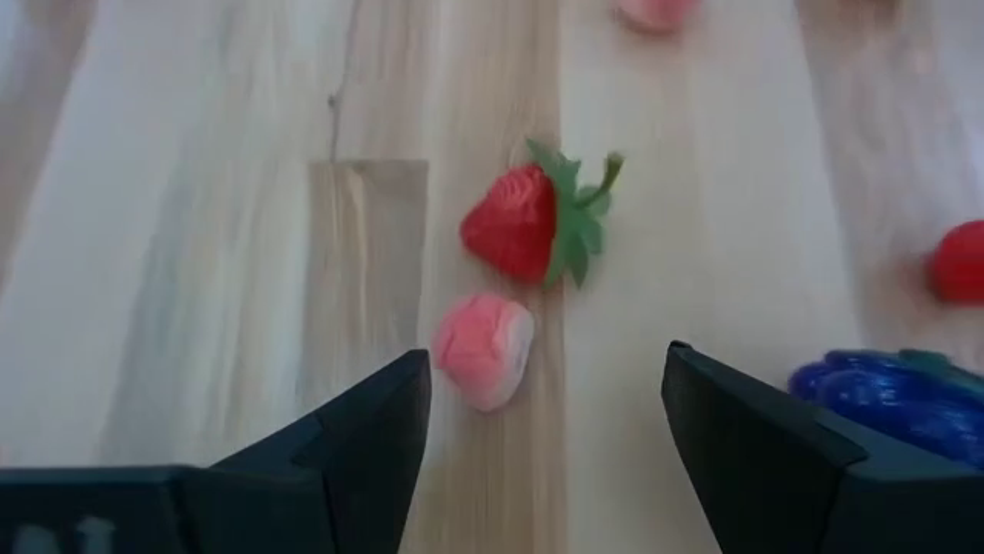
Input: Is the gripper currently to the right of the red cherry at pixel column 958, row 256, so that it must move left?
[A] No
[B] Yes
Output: A
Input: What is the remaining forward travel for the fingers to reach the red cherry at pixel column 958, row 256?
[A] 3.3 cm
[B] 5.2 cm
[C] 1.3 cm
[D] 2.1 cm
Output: A
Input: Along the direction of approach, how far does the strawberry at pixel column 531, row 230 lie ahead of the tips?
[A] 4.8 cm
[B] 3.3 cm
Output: B
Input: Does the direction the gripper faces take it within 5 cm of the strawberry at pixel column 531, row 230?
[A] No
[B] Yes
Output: B
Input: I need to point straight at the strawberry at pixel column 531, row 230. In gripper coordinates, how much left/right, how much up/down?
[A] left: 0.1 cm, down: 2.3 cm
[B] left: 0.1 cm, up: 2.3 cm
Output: B
